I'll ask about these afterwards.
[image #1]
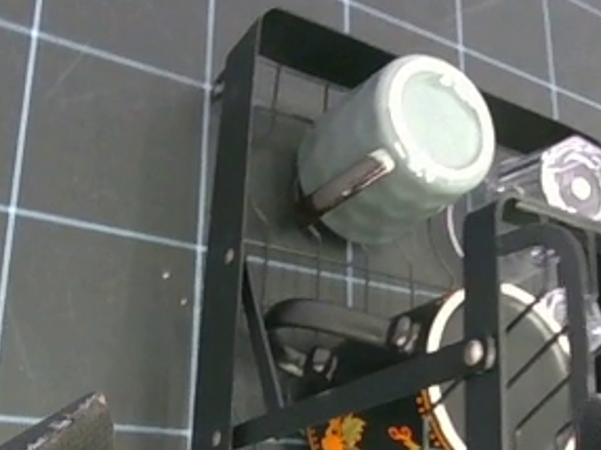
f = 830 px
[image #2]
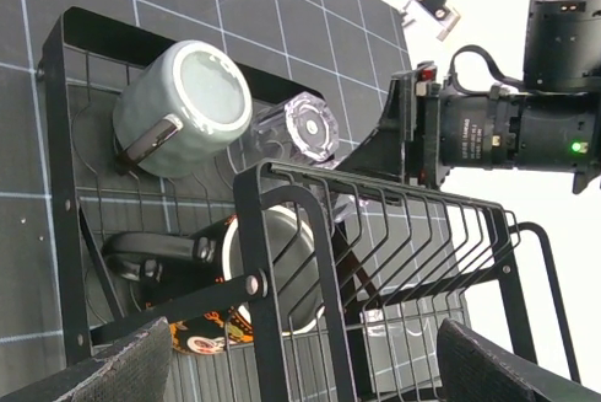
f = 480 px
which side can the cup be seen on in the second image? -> left
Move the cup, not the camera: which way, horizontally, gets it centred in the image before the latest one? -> left
